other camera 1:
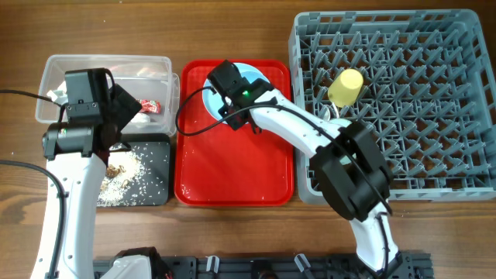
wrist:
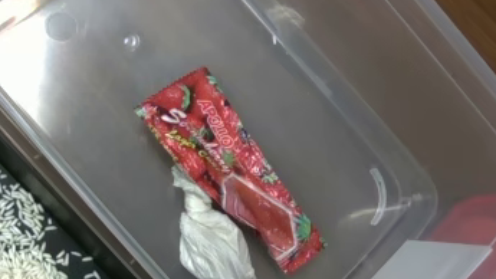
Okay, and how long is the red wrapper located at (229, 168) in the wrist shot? approx. 5.3 in
